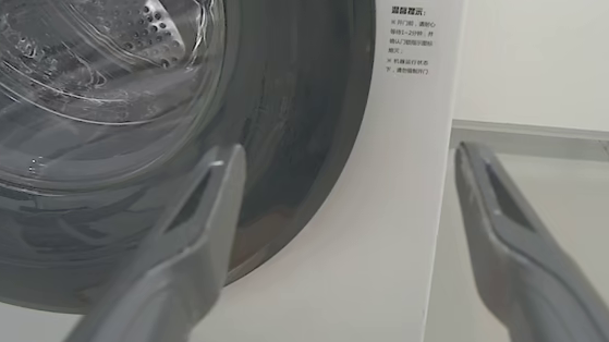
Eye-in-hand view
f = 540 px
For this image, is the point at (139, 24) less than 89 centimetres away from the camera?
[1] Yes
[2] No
1
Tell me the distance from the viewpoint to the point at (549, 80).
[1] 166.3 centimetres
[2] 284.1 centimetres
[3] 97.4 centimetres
3
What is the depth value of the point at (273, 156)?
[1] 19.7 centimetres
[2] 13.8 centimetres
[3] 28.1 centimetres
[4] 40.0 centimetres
4
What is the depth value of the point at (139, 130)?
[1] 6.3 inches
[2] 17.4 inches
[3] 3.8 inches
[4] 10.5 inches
2
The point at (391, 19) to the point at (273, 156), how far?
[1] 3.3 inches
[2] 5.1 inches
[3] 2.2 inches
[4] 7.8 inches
2
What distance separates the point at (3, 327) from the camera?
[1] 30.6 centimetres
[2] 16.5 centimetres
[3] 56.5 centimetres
3
